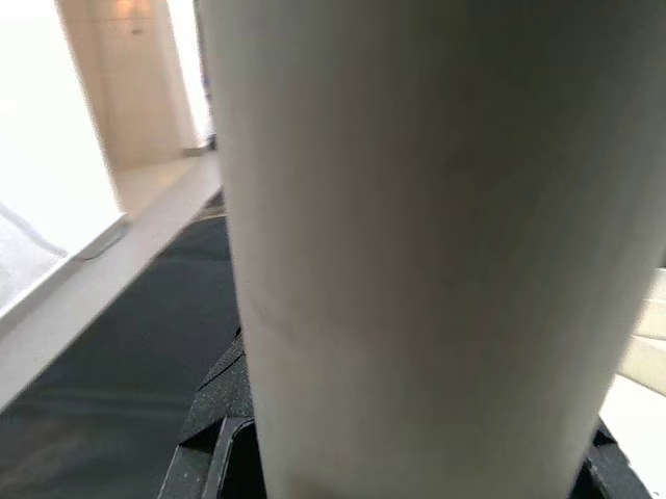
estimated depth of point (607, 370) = 54mm
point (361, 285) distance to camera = 46mm
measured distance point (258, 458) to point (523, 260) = 49mm
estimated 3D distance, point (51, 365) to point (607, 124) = 402mm
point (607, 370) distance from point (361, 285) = 36mm
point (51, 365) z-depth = 333mm
